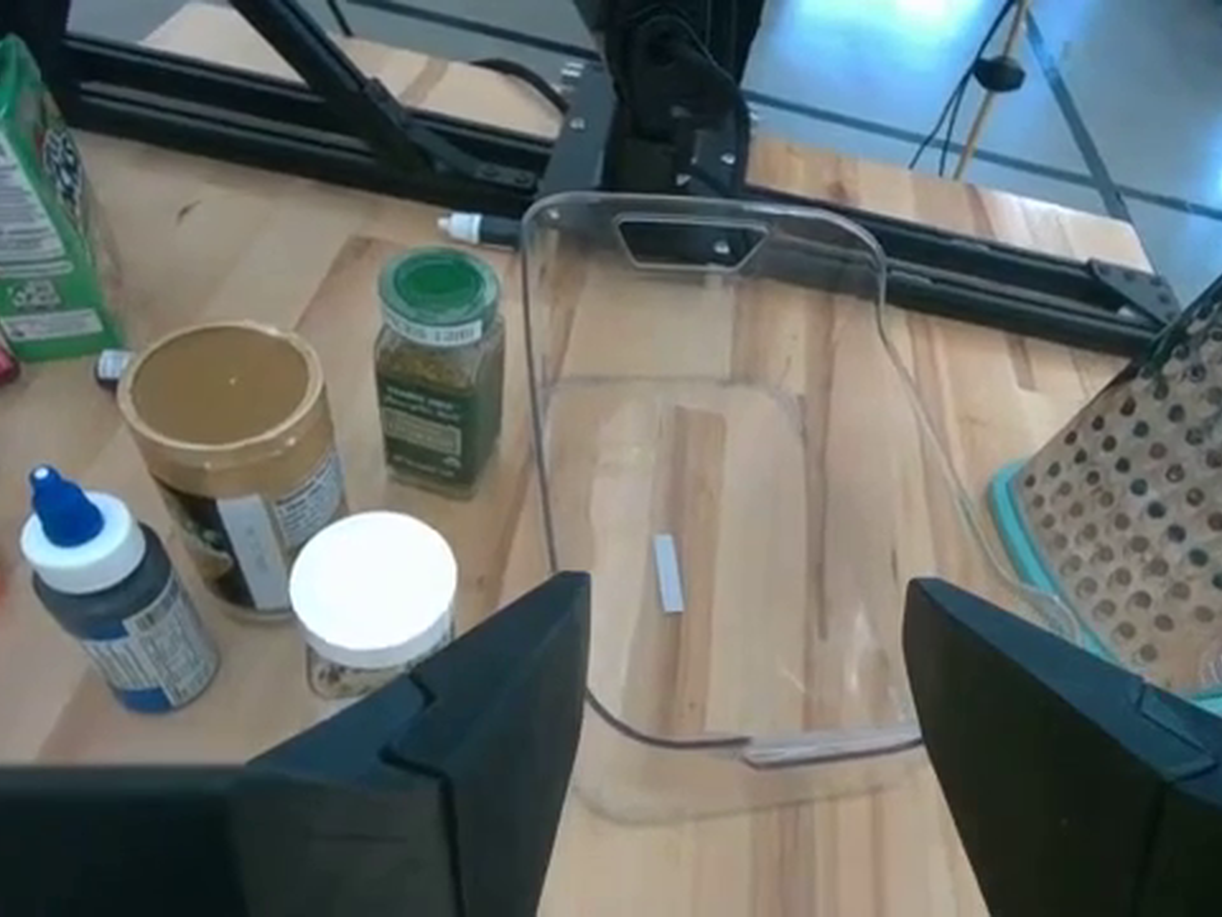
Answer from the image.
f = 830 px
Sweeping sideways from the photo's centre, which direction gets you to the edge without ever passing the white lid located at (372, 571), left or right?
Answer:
right
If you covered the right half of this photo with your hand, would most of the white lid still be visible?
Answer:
yes
